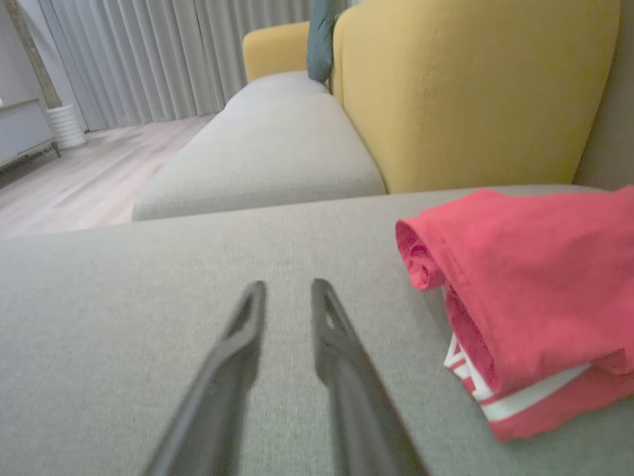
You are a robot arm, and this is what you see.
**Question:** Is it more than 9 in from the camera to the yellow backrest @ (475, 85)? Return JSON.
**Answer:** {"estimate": true}

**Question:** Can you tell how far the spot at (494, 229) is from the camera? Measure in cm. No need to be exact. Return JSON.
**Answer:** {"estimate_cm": 24}

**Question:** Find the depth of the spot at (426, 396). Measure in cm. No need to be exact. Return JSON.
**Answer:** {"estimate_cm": 21}

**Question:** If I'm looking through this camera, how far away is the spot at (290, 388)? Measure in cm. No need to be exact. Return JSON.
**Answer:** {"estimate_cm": 22}

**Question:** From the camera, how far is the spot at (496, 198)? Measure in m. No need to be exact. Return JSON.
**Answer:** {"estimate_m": 0.30}

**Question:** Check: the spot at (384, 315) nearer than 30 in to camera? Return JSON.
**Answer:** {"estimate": true}

